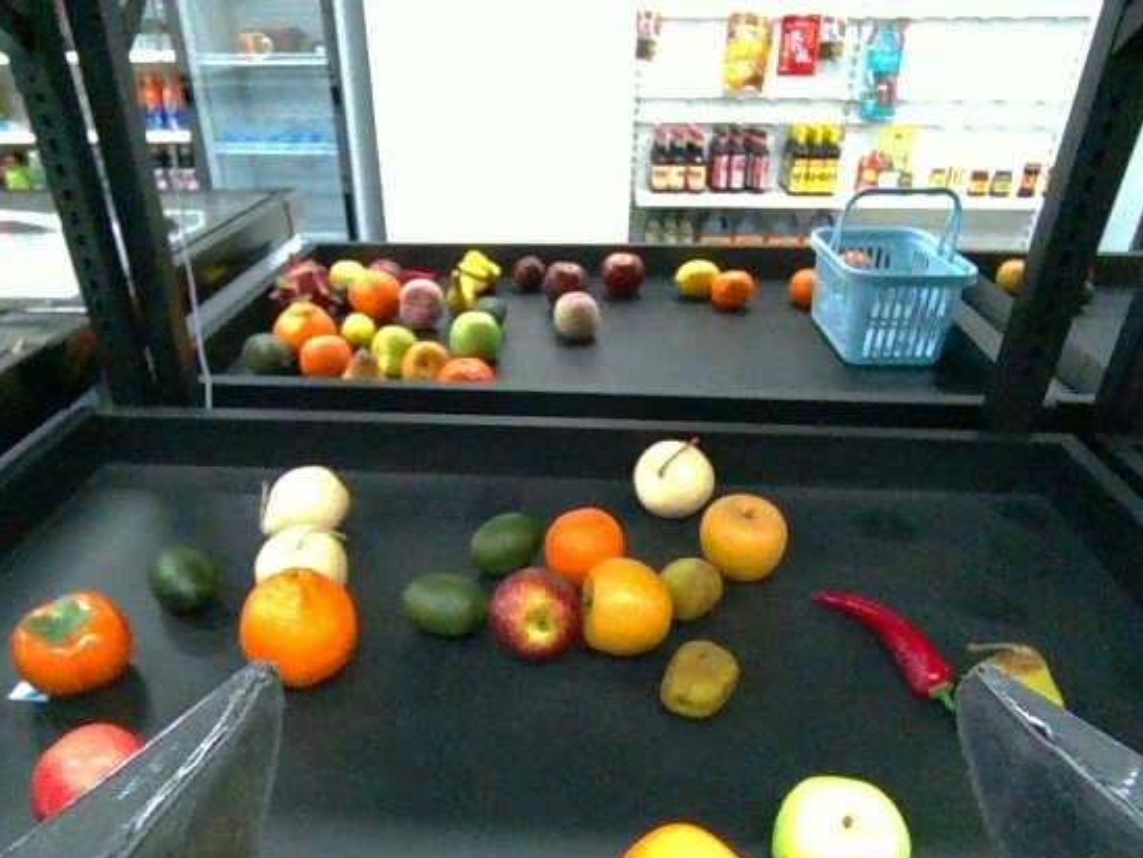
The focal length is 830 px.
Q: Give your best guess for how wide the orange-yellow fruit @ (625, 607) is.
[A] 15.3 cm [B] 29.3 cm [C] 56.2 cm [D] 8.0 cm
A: [D]
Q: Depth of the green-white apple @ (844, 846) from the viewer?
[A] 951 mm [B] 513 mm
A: [B]
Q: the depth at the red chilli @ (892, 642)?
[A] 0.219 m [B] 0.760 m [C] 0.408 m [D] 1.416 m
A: [B]
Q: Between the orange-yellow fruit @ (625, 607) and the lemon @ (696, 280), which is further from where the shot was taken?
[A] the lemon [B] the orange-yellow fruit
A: [A]
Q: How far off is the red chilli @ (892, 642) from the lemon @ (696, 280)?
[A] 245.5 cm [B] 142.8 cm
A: [B]
